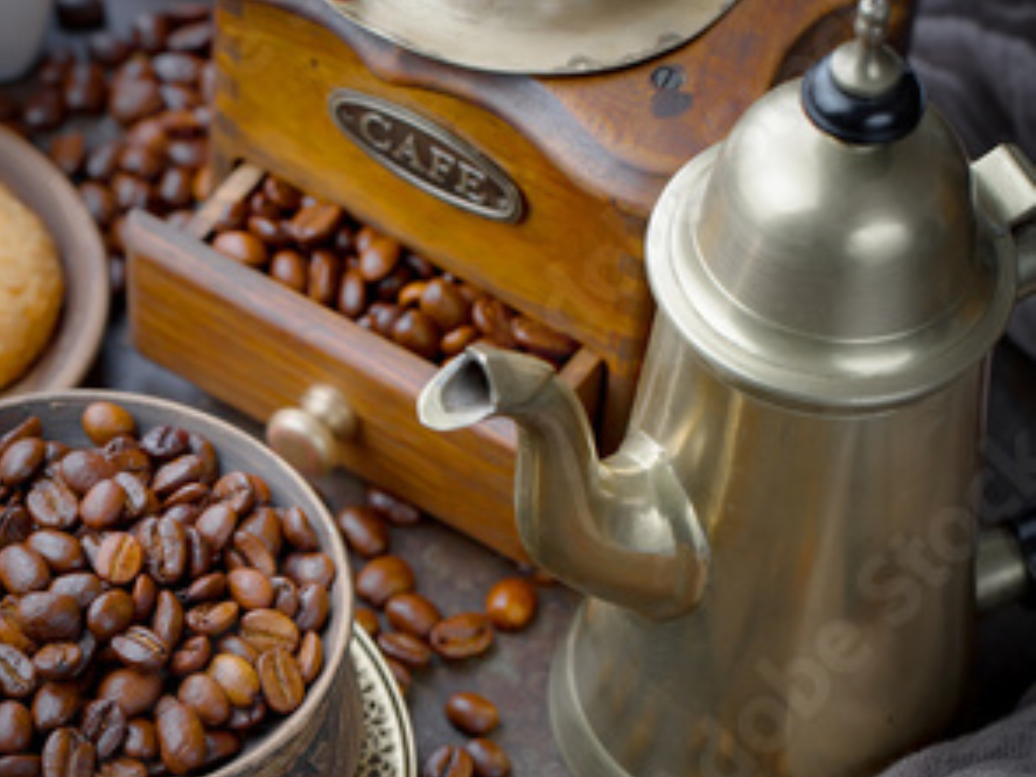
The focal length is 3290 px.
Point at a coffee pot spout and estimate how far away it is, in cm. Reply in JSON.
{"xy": [575, 488], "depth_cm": 57.7}
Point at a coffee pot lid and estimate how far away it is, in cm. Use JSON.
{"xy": [834, 239], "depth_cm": 54.9}
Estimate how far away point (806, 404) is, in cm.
56.0
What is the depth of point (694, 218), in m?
0.581
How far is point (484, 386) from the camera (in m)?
0.552
